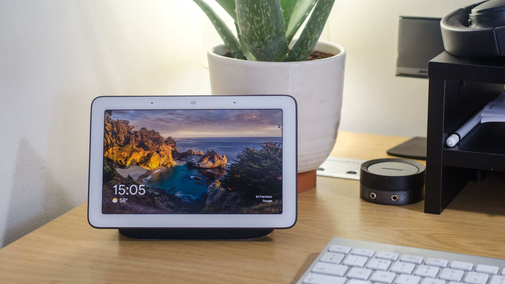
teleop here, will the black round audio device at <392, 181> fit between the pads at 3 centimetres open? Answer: no
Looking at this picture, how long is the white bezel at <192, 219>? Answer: about 18.2 centimetres
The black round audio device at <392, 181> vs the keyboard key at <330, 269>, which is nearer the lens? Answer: the keyboard key
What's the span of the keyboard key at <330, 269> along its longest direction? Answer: about 2.6 centimetres
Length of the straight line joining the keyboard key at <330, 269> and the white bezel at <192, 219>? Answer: about 13.5 centimetres
